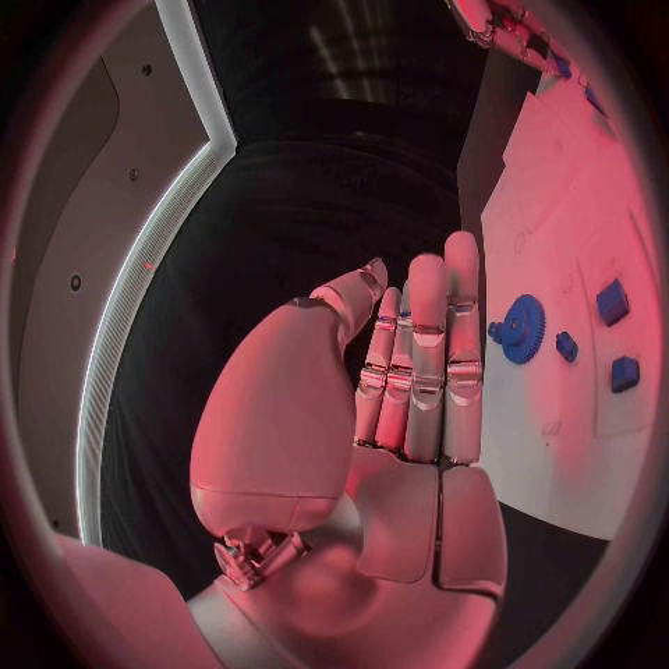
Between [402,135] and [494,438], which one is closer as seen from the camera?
[494,438]

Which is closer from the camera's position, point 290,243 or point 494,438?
point 494,438

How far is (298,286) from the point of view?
0.675 metres

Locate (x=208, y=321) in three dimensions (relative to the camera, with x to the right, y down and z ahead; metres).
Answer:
(-0.524, -0.050, 0.668)

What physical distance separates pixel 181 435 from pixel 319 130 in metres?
1.356

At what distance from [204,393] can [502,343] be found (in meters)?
0.847

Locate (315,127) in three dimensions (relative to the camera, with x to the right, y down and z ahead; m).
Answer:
(-0.118, -0.924, 0.801)

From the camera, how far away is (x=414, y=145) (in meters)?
0.719

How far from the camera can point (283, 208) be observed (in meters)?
0.755

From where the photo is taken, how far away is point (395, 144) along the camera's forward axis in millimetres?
749

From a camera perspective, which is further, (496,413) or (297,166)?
(297,166)

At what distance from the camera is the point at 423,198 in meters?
0.709

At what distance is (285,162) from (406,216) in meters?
0.670

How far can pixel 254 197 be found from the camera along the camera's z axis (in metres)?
0.792

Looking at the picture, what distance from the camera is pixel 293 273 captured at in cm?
68.6

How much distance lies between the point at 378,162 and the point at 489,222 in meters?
0.711

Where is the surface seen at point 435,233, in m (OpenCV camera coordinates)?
(0.406, -0.341, 0.678)

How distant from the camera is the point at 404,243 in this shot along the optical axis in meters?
0.682

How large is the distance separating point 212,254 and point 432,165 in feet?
3.666

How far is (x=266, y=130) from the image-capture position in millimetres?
867

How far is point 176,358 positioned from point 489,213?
1.093 metres
